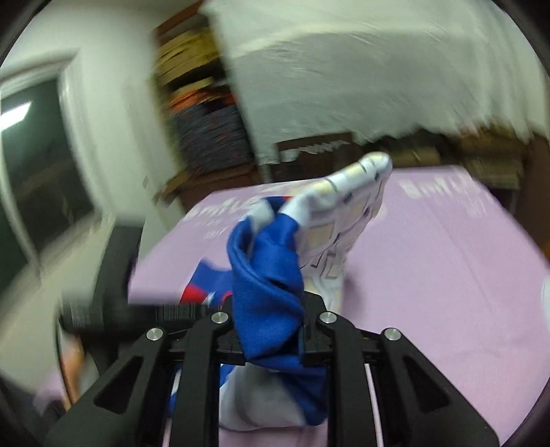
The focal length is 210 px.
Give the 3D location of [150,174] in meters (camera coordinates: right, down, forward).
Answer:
(-0.780, -0.331, 1.171)

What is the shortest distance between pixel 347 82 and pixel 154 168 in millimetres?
1217

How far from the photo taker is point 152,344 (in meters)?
0.058

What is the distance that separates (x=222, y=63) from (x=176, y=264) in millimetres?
1364

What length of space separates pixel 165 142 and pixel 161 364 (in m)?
1.506

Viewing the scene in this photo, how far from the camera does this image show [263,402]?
147mm

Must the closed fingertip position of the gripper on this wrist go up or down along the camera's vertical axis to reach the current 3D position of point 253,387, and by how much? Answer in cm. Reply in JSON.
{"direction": "down", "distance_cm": 12.0}

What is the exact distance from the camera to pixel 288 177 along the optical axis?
865 mm

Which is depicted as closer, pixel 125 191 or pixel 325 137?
pixel 325 137

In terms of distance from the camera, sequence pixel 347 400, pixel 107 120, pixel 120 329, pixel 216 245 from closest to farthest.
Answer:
pixel 347 400 → pixel 120 329 → pixel 216 245 → pixel 107 120

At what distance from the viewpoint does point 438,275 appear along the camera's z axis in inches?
8.51

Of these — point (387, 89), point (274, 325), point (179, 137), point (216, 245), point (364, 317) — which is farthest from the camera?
point (179, 137)

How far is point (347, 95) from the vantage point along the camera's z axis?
0.801 m

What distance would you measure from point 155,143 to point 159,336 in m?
1.446

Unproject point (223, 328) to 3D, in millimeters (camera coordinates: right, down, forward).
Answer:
(-19, 40, 75)

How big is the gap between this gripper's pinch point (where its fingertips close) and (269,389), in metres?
0.122

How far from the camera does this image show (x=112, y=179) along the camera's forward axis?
94.2 cm

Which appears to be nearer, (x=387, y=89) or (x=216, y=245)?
(x=216, y=245)

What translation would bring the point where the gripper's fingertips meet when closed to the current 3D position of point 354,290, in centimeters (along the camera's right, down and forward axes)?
(10.1, 4.5, 11.6)

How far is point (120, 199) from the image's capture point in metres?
0.998

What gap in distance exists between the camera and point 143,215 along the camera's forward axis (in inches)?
45.14

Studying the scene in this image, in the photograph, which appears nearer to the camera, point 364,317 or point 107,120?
point 364,317

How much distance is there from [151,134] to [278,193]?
43.93 inches

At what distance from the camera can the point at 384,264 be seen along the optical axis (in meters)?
0.270

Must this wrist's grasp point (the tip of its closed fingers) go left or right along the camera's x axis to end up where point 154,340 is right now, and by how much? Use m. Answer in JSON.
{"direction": "left", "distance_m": 0.044}

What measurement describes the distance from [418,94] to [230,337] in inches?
44.96

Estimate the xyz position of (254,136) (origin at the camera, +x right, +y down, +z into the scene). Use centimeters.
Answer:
(-9.7, -46.2, 102.8)
